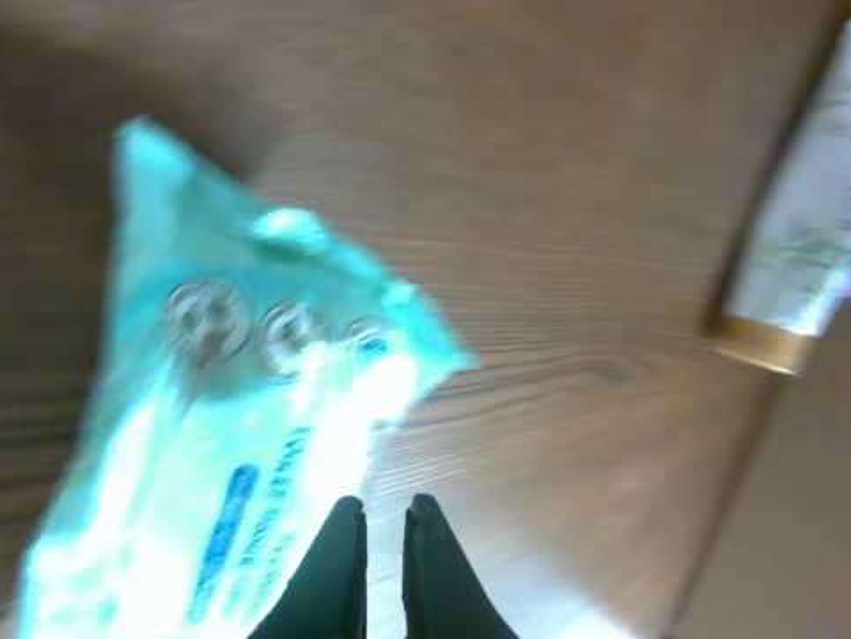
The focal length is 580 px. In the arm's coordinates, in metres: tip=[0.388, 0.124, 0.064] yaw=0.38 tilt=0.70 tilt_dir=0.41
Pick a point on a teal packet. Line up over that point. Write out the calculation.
Teal packet: at (277, 347)
Spot straight below the gripper: (191, 367)
Gap right in the picture ~ 0.001 m
Gap up in the picture ~ 0.022 m
Picture right, in the arm's axes = (cos(yaw), sin(yaw)) = (cos(0.38), sin(0.38)) = (0.929, 0.371)
Picture up, in the arm's axes = (-sin(yaw), cos(yaw)) = (-0.371, 0.929)
Move = gap right * picture right + gap up * picture up = 0.001 * (0.929, 0.371) + 0.022 * (-0.371, 0.929) = (-0.007, 0.021) m
Target = tip + move = (0.388, 0.124) + (-0.007, 0.021) = (0.381, 0.145) m
Length of the move = sqrt((-0.007)**2 + 0.021**2) = 0.022 m
Lined up before moving (within 0.02 m)? 0.022 >= 0.02, so no
